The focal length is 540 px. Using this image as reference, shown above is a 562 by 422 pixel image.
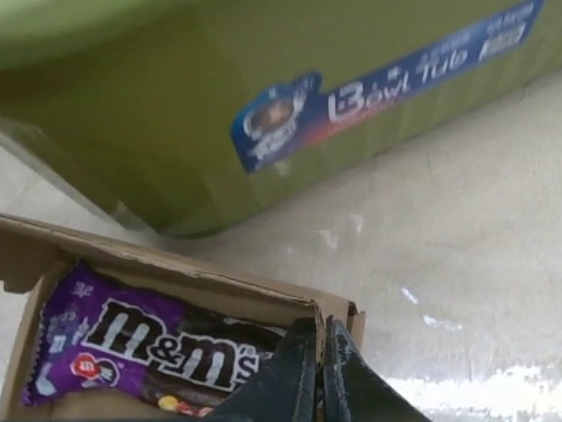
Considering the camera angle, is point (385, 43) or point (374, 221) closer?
point (385, 43)

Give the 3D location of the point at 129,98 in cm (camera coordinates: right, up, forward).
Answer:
(-3.8, 2.8, 14.2)

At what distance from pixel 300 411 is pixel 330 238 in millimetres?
176

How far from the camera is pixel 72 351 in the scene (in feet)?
0.67

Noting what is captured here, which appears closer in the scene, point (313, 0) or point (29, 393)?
point (313, 0)

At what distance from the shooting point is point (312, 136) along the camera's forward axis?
19.9cm

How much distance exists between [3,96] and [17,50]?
3.0cm

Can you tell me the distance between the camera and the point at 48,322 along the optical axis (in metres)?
0.21

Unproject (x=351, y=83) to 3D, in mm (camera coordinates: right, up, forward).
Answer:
(23, 41, 180)

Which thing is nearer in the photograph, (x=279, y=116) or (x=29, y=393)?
(x=279, y=116)

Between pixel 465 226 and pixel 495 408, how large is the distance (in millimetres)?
84

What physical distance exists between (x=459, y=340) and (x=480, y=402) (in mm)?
28

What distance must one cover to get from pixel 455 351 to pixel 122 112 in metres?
0.17

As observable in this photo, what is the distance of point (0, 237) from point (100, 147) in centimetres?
5.1

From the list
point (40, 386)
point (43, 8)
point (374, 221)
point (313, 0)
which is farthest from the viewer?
point (374, 221)

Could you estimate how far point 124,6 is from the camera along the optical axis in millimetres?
108

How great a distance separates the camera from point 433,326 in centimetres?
23.3

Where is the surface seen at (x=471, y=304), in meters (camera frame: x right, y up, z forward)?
(0.086, -0.042, 0.234)

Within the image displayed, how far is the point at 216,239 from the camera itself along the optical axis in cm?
26.3

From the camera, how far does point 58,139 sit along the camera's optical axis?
156mm

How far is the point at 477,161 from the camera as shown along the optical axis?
0.26 m

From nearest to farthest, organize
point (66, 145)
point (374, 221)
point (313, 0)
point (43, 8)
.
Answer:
point (43, 8) < point (313, 0) < point (66, 145) < point (374, 221)

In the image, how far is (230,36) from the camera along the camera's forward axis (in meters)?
0.14
